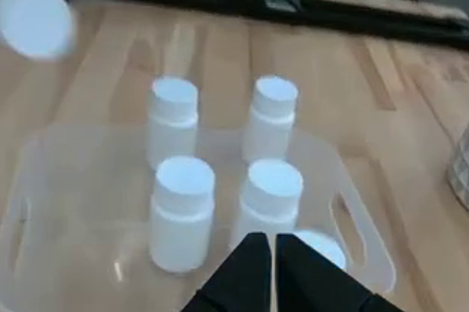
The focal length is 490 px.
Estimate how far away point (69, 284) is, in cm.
31.0
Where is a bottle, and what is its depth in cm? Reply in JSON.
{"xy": [184, 187], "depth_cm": 28.6}
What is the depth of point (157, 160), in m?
0.400
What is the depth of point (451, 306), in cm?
34.6
